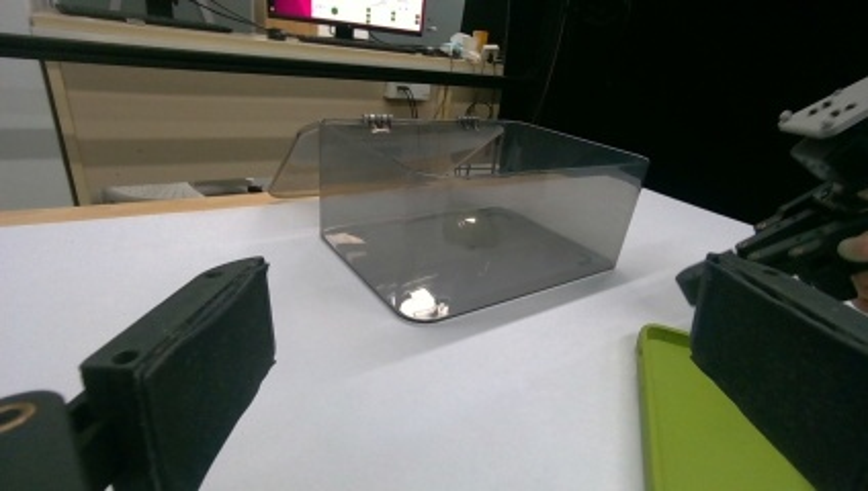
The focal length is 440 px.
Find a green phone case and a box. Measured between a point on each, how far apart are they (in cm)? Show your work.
Green phone case: at (707, 451), depth ≈ 20.8 cm
Box: at (478, 209), depth ≈ 26.4 cm
Difference across the image ≈ 15.7 cm
Depth difference = 26.4 - 20.8 = 5.6 cm
Straight-line distance = √(difference across the image² + depth difference²) = √(15.7² + 5.6²) = 16.7 cm
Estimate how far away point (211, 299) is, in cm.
7.4
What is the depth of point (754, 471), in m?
0.200
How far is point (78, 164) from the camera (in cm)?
115.7
